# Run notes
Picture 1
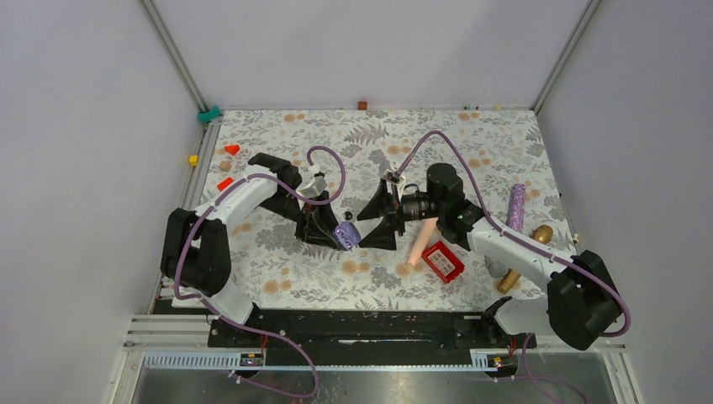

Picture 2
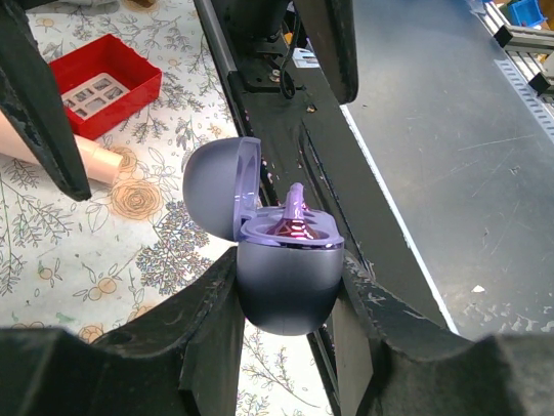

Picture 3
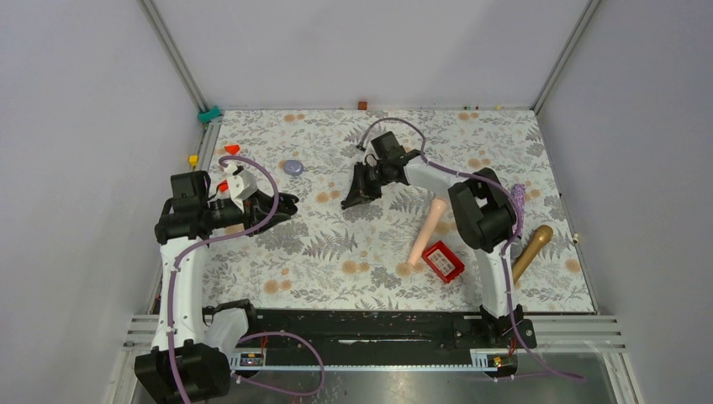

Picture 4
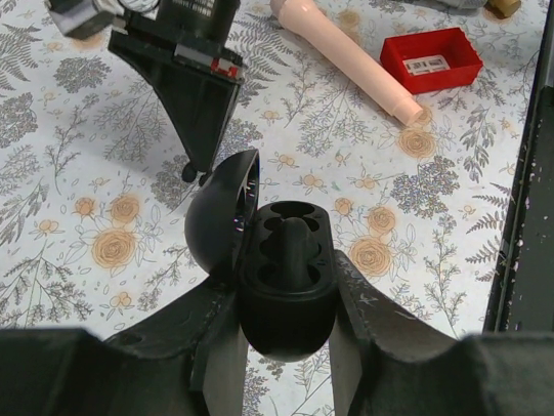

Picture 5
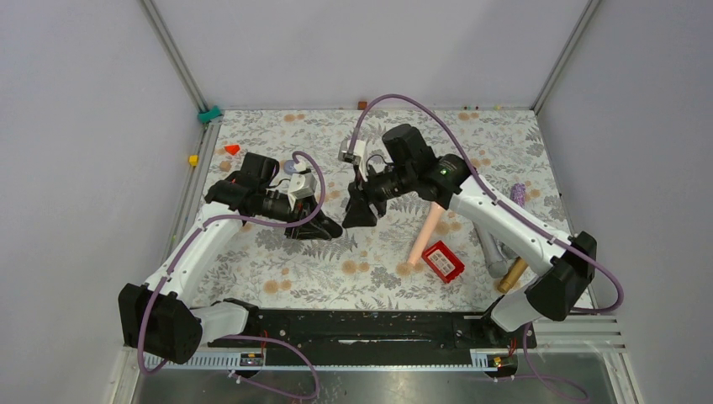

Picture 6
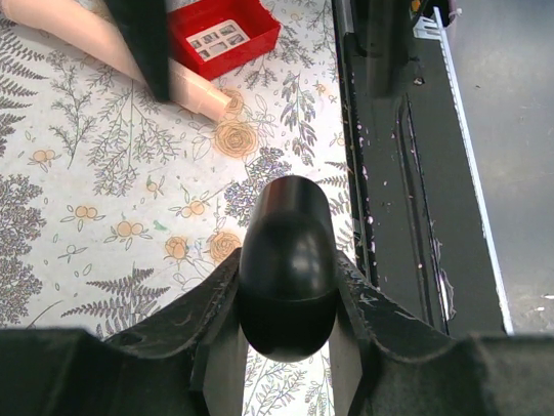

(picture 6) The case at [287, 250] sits 0.103 meters from the camera.
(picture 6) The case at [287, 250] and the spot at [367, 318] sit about 0.025 meters from each other.
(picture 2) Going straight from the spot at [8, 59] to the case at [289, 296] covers 0.095 meters.
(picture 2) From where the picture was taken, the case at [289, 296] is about 0.102 meters away.
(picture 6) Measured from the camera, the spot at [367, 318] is 0.086 meters away.
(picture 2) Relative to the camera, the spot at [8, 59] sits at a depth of 0.117 meters.
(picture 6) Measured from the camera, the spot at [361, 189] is 0.421 meters away.
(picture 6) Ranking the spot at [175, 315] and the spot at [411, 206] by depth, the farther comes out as the spot at [411, 206].
